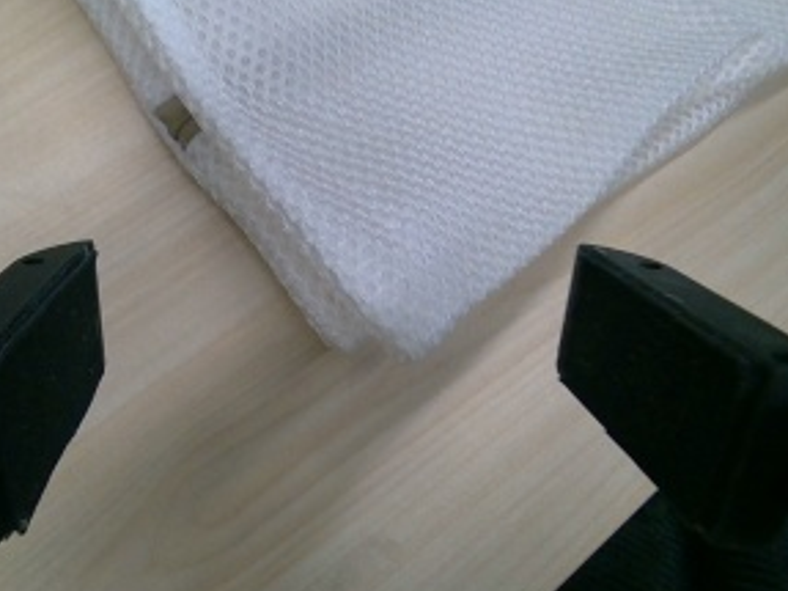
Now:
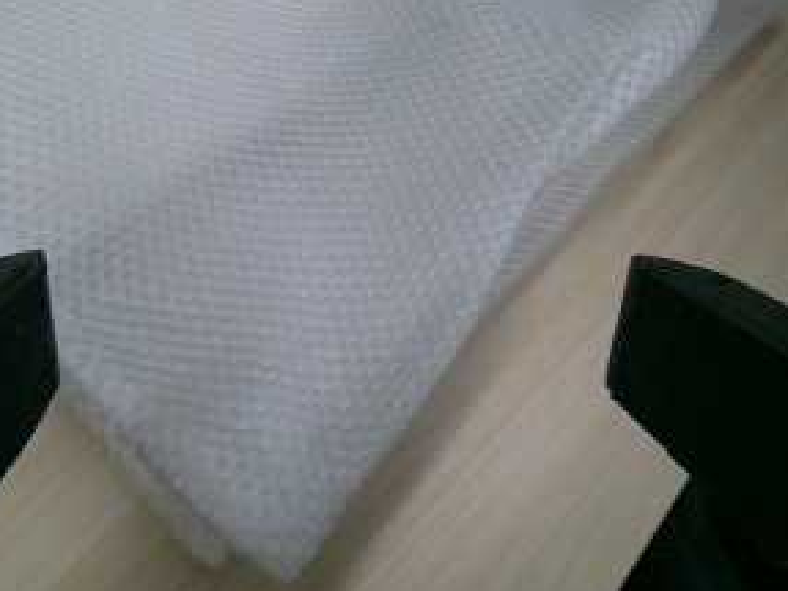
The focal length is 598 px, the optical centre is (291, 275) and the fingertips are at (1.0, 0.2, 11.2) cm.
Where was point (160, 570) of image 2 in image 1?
[291, 356]
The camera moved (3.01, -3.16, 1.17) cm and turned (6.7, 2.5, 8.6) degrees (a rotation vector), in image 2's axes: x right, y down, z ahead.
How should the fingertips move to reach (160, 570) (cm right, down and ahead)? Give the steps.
Match in image 1: (291, 356)
Lens distortion: small
Corrected for the turn = (291, 356) rotated by (-6.7, -2.5, -8.6) degrees = (282, 430)
Shift in y = 430 - 570 = -140 px
Pixels from centre = 430 - 275 = 155 px
Depth = (focal length * move down - pixels from centre * move ahead) / shift = (598 * (-3.16) - 155 * 1.17) / (-140) = (-1889.68 - 181.35) / (-140) = -2071.03 / (-140) = 14.8 cm
Right of the camera = (x - centre x) * depth / focal length = (160 - 291) * 14.8 / 598 = -3.2 cm
Down from the camera = (y - centre y) * depth / focal length = (570 - 275) * 14.8 / 598 = 7.3 cm
Offset = (right, down, depth) - fingertips = (-3.2, 7.3, 14.8) - (1.0, 0.2, 11.2) = (-4.2, 7.1, 3.6) cm
Between the fingers? no
